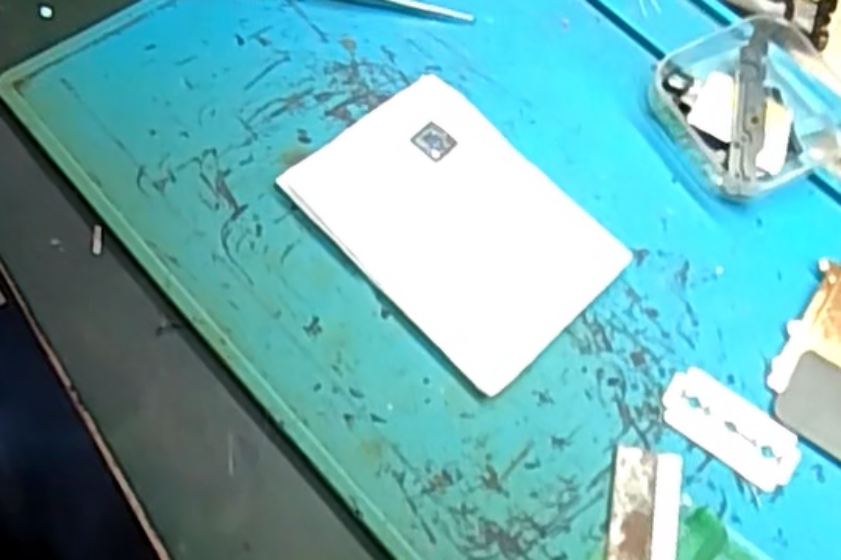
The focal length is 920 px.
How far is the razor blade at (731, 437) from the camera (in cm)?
29.0
